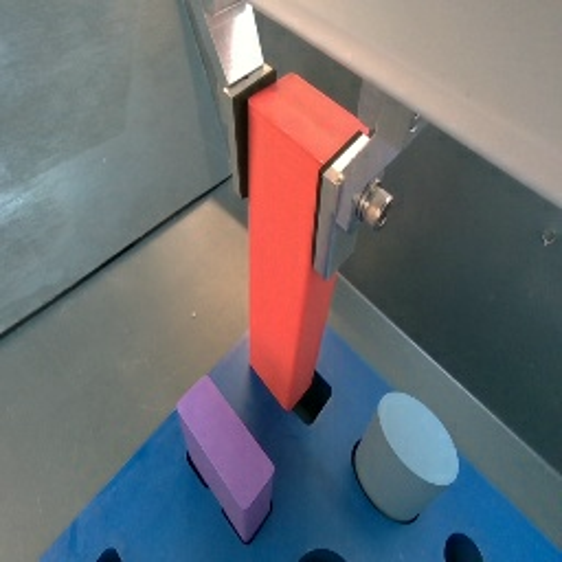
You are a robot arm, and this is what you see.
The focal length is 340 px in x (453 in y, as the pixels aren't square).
Determine whether the spot at (106, 387) or the spot at (409, 440) is closer to the camera. Answer in JSON.
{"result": "spot at (409, 440)"}
From the spot at (260, 277), how far is the spot at (345, 468)? In cm, please. Answer in JSON.
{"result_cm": 11.0}
I need the actual distance from the spot at (479, 115) to the spot at (106, 387), not the on-screen one. In cm, please. Answer in JSON.
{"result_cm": 29.4}
